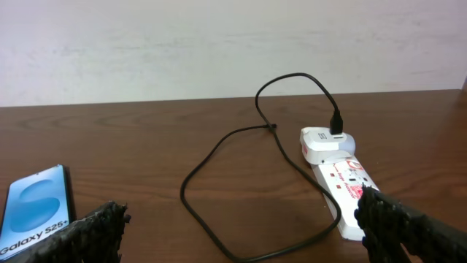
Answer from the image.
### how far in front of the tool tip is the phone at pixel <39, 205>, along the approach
174 mm

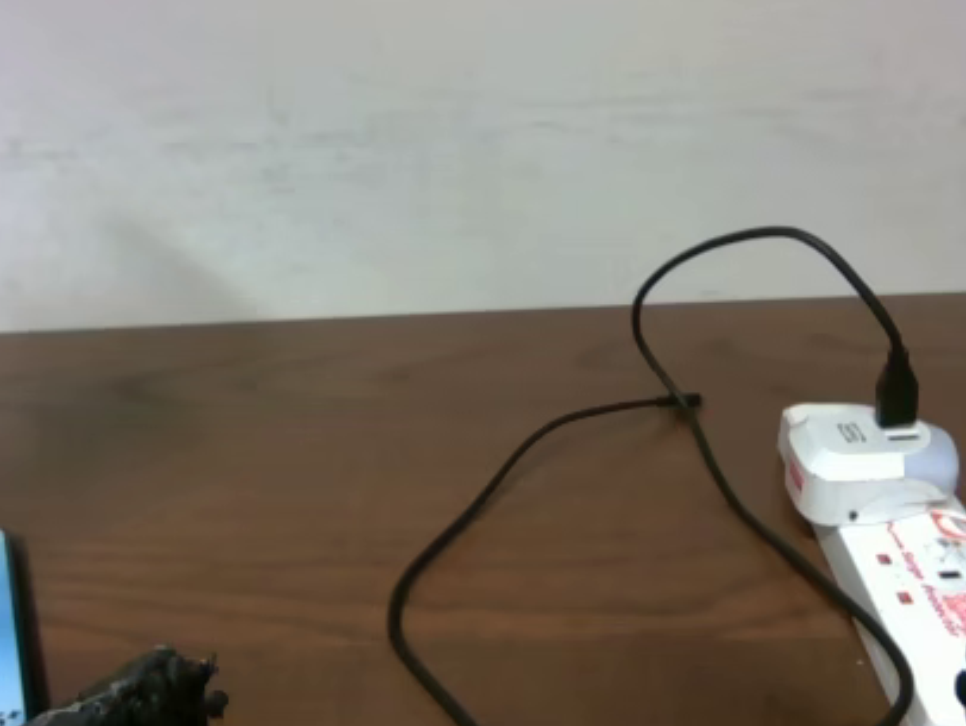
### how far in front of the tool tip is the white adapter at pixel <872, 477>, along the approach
213 mm

